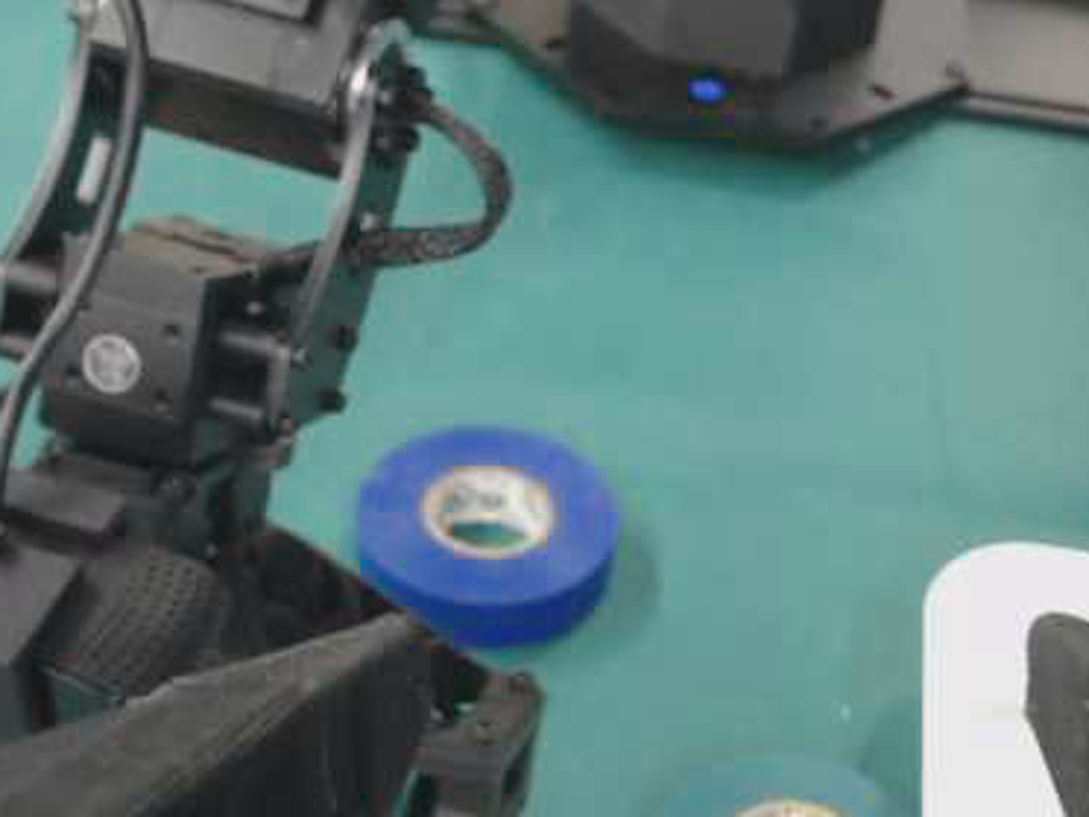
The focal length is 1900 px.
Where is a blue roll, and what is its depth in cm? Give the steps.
Location: (484, 522)
Endpoints: (361, 538), (616, 538)
Size in pixels = 616 - 361 = 255 px
Real size ≈ 6.8 cm
Depth = focal length × real size / size in pixels = 1900 × 6.8 / 255 = 50.7 cm
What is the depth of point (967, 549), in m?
0.566
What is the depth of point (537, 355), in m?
0.598
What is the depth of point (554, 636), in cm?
51.0
